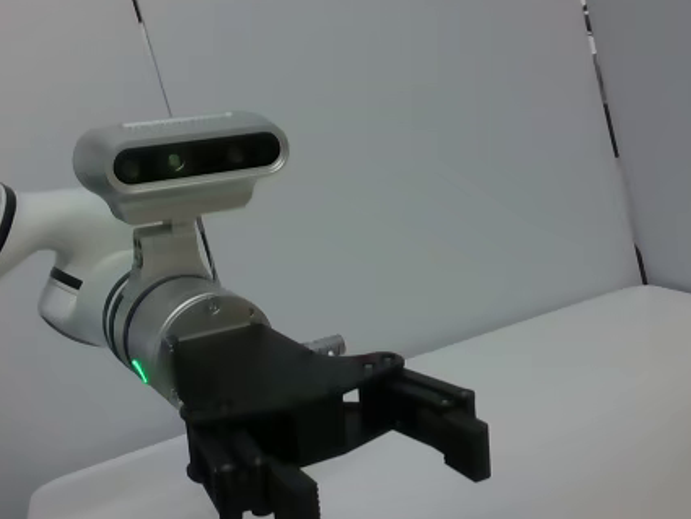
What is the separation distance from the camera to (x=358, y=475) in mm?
680

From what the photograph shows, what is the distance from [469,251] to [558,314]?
0.10 meters

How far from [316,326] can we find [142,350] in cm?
45.0

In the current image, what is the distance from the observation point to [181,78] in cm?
86.0

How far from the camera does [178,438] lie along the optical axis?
86.7 centimetres

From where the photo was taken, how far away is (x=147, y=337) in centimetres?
46.4

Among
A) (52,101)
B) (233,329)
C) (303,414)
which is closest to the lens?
(303,414)

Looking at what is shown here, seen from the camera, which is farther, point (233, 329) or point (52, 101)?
point (52, 101)

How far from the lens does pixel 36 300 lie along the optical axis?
2.813 feet

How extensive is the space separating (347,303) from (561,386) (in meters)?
0.24

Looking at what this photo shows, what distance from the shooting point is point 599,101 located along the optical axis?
940mm

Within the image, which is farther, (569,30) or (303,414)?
(569,30)

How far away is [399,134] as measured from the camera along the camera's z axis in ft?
2.97

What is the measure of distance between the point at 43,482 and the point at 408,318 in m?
0.36

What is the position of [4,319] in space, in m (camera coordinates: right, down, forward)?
(-0.295, 0.052, 0.853)

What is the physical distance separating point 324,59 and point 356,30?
4.0 cm

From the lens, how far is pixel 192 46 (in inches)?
33.79

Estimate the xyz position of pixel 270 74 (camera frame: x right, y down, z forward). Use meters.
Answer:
(-0.067, -0.166, 0.875)

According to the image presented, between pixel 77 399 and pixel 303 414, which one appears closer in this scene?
pixel 303 414

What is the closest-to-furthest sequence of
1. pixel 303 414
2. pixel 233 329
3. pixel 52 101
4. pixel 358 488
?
pixel 303 414, pixel 233 329, pixel 358 488, pixel 52 101

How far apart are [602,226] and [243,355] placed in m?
0.61

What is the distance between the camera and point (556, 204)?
0.94 meters

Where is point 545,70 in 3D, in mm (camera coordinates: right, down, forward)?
(188, -177, 926)
